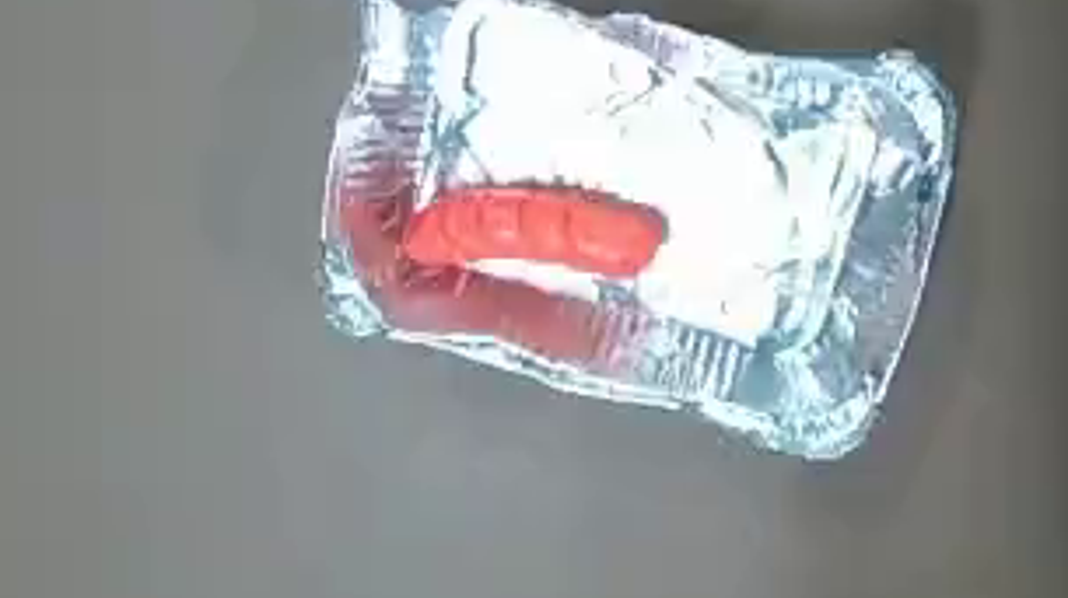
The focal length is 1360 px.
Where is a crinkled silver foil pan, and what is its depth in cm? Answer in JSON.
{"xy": [789, 194], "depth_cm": 52.3}
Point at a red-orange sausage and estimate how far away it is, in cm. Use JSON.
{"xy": [502, 232], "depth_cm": 53.5}
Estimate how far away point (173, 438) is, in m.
0.580
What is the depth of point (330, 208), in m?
0.515
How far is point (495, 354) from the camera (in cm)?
52.0
